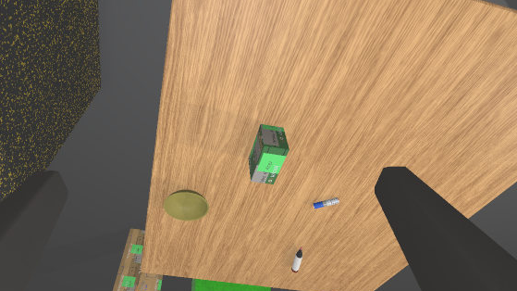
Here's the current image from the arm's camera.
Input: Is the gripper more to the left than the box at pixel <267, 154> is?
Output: yes
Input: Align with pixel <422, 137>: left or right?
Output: right
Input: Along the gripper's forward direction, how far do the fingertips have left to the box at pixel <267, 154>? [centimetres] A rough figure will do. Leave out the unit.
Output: 23
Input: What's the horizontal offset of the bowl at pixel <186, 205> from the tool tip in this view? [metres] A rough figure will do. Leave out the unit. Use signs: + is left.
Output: 0.06
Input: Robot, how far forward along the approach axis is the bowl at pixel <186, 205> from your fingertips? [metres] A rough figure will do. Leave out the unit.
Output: 0.28
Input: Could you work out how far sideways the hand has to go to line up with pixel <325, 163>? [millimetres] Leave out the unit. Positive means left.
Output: -171
